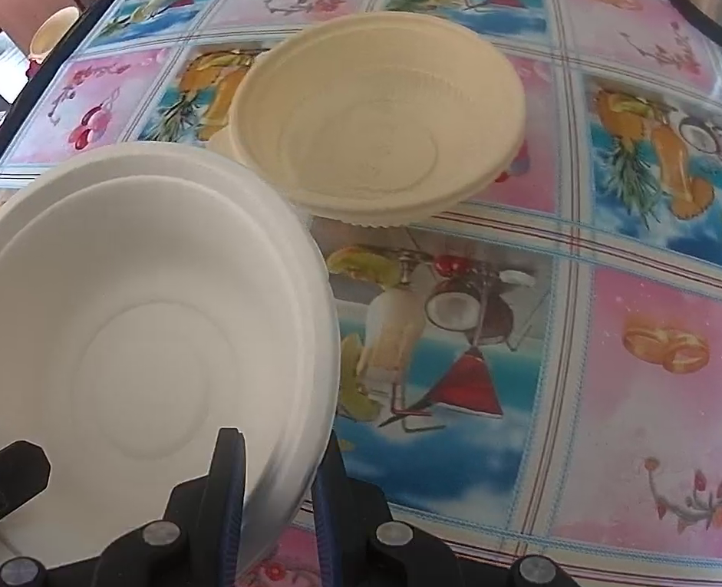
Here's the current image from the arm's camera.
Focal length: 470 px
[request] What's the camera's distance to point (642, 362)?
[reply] approximately 190 mm
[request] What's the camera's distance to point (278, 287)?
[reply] approximately 123 mm
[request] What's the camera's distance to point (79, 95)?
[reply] approximately 324 mm
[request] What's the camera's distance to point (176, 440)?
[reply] approximately 149 mm
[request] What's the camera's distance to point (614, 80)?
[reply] approximately 259 mm
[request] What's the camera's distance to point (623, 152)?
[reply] approximately 235 mm
